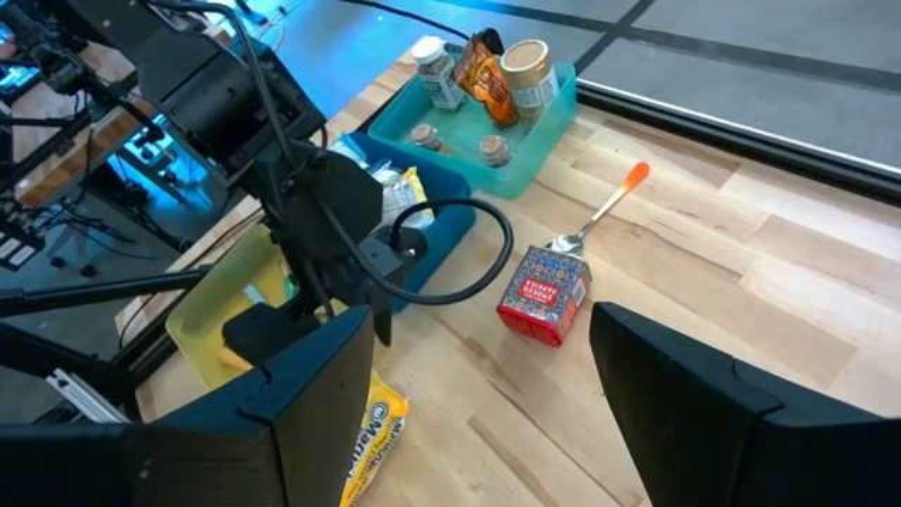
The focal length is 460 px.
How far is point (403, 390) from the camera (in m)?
0.495
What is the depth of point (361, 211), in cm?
29.4
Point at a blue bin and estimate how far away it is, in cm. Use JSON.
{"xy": [445, 185], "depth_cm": 57.5}
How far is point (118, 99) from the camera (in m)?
1.342
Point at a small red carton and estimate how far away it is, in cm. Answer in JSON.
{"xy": [542, 300], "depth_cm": 44.0}
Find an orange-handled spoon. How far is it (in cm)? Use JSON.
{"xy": [568, 244], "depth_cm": 50.2}
